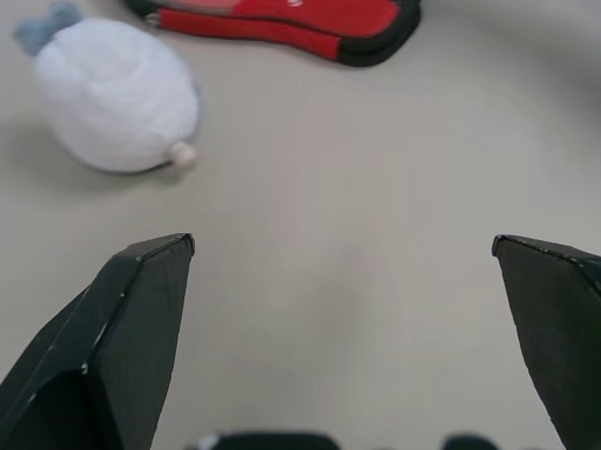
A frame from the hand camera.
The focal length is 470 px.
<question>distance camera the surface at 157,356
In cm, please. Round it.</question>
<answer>Approx. 8 cm</answer>
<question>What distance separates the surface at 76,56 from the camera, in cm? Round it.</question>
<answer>Approx. 21 cm</answer>
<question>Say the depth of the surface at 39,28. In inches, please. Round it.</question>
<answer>Approx. 8 in</answer>
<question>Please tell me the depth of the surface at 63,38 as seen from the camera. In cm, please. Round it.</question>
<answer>Approx. 21 cm</answer>
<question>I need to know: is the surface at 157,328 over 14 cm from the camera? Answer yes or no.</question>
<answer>No</answer>
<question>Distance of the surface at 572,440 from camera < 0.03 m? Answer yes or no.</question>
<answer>No</answer>
